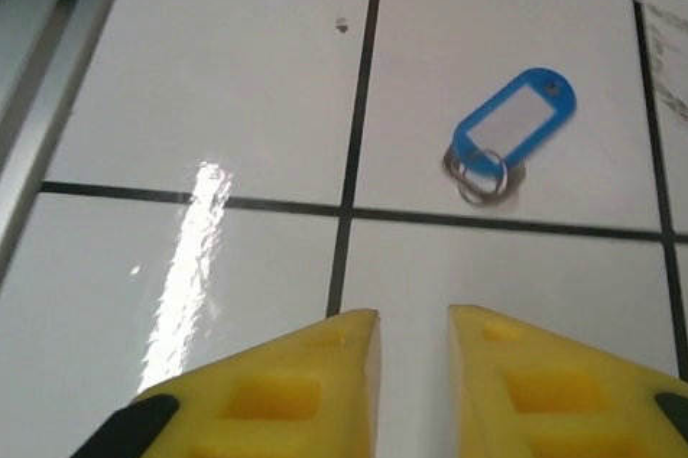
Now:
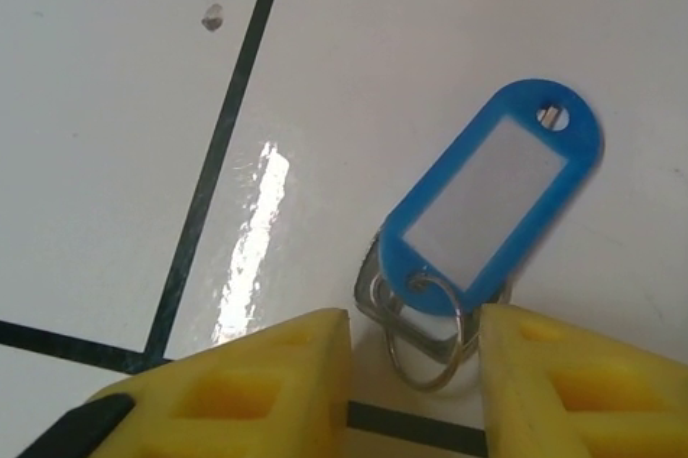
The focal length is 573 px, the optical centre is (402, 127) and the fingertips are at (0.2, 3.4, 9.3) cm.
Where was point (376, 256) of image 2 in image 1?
[453, 145]
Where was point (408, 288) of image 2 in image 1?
[469, 158]
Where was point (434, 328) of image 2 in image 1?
[485, 178]
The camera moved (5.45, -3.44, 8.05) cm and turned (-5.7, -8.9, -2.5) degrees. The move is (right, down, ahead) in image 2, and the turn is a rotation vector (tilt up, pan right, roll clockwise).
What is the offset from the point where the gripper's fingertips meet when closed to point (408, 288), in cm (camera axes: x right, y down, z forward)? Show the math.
Same point in image 1: (469, 158)
Lens distortion: small
Without the rotation = (469, 158) rotated by (5.7, 8.9, 2.5) degrees = (561, 106)
Shift in y = 106 - 288 = -182 px
Pixels from centre = 106 - 127 = -21 px
Depth = (focal length · move down - pixels from centre · move ahead) / shift = (573 · (-3.44) - (-21) · 8.05) / (-182) = (-1971.12 - (-169.05)) / (-182) = -1802.07 / (-182) = 9.9 cm
Right of the camera = (x - centre x) · depth / focal length = (408 - 402) · 9.9 / 573 = 0.1 cm
Down from the camera = (y - centre y) · depth / focal length = (288 - 127) · 9.9 / 573 = 2.8 cm
Offset = (right, down, depth) - fingertips = (0.1, 2.8, 9.9) - (0.2, 3.4, 9.3) = (-0.1, -0.6, 0.6) cm
If I closed now, would that point be between the fingertips? maybe
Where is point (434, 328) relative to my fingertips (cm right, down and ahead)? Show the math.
Same point in image 1: (485, 178)
Lens distortion: small
Without the rotation = (485, 178) rotated by (5.7, 8.9, 2.5) degrees = (577, 127)
Shift in y = 127 - 328 = -201 px
Pixels from centre = 127 - 127 = 0 px
Depth = (focal length · move down - pixels from centre · move ahead) / shift = (573 · (-3.44) - 0 · 8.05) / (-201) = (-1971.12 - 0) / (-201) = -1971.12 / (-201) = 9.8 cm
Right of the camera = (x - centre x) · depth / focal length = (434 - 402) · 9.8 / 573 = 0.5 cm
Down from the camera = (y - centre y) · depth / focal length = (328 - 127) · 9.8 / 573 = 3.4 cm
Offset = (right, down, depth) - fingertips = (0.5, 3.4, 9.8) - (0.2, 3.4, 9.3) = (0.3, 0.0, 0.5) cm
If I closed now, would that point be between the fingertips? yes
